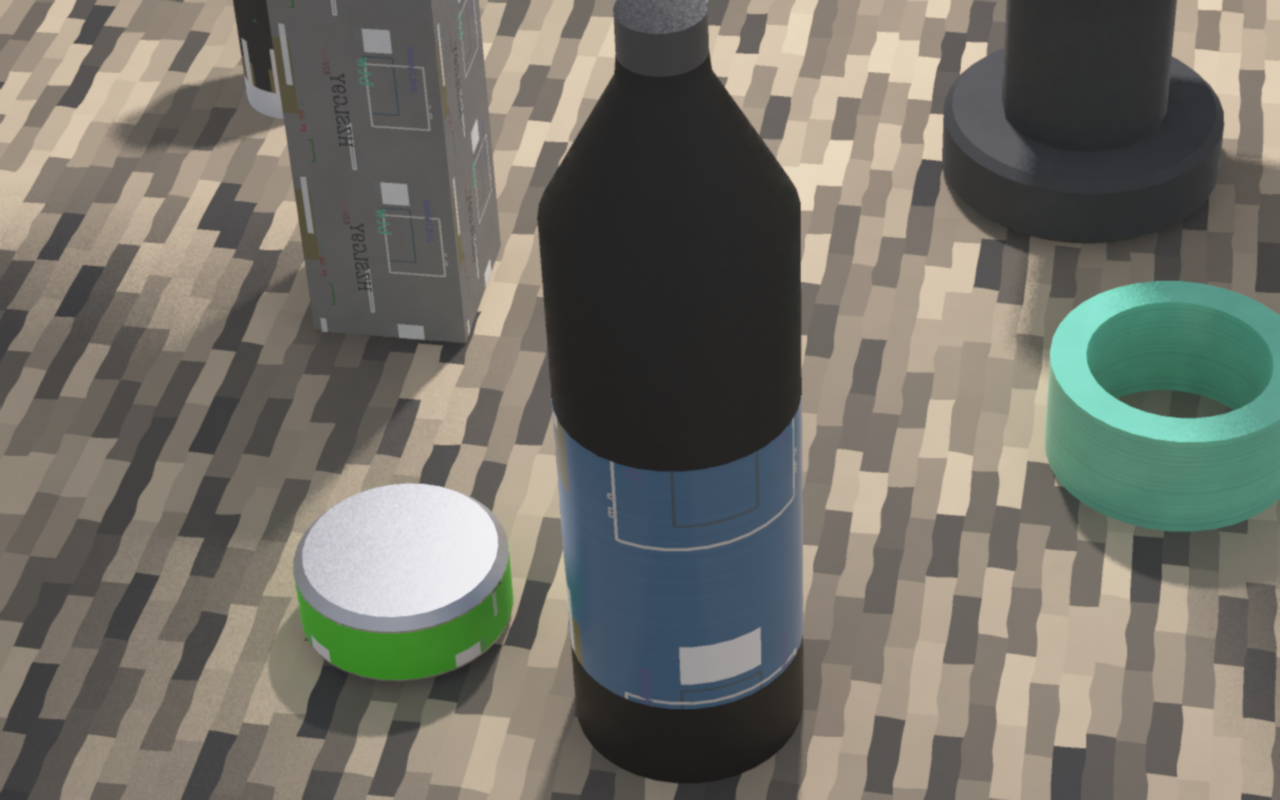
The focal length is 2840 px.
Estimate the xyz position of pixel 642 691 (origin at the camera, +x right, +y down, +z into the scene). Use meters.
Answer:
(0.001, 0.106, 1.032)

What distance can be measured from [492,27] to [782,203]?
569 millimetres

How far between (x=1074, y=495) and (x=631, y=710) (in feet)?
0.778

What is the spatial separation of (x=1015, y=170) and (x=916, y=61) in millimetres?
153

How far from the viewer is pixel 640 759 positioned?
1057 millimetres

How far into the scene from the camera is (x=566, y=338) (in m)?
0.947

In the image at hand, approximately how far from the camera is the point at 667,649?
1.015 meters

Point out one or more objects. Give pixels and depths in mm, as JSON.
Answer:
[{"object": "can", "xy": [404, 582], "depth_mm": 1099}, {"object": "bottle", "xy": [677, 412], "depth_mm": 944}]

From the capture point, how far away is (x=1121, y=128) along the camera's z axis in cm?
129.6

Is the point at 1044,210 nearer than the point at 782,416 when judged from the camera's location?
No

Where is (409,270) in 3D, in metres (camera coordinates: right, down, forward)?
(-0.101, -0.057, 1.246)

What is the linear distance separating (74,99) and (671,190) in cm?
61.3

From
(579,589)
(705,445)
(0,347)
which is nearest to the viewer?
(705,445)

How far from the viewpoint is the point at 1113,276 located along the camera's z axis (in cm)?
128.6

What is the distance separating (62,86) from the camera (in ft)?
4.735

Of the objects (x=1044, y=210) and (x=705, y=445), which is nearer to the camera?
(x=705, y=445)

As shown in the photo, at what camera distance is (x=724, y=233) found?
0.911 meters

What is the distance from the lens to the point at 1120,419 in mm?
1136
